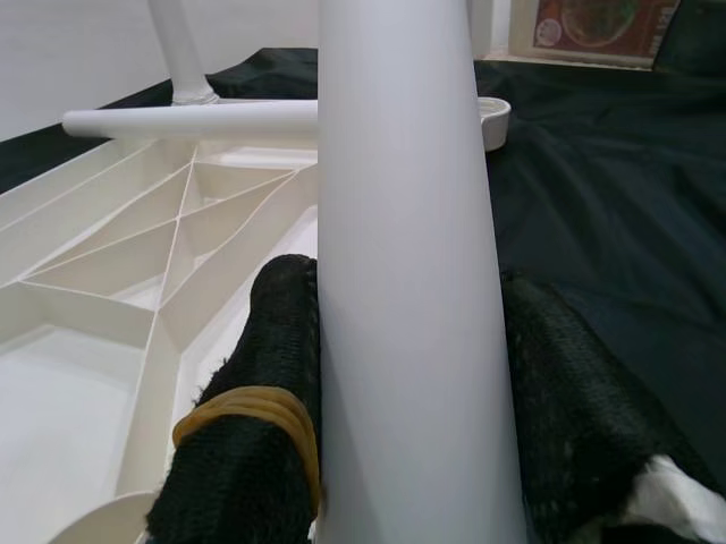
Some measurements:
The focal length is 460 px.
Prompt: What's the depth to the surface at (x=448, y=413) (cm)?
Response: Its depth is about 6.7 cm.

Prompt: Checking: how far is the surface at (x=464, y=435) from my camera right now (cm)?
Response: Depth: 6.7 cm.

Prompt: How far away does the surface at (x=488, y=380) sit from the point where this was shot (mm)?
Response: Maybe 71 mm.

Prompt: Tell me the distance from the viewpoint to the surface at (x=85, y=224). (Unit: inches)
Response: I'd estimate 14.0 in.

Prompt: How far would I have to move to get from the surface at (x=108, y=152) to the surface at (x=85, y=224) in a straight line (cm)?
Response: The distance is about 9.5 cm.

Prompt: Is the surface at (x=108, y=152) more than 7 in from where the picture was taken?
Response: yes

